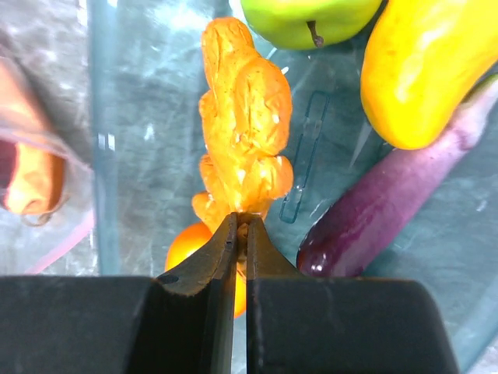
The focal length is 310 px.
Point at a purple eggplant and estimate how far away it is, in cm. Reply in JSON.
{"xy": [373, 219], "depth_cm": 19.4}
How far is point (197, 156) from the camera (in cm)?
26.7
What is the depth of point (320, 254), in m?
0.211
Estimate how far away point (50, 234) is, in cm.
36.4
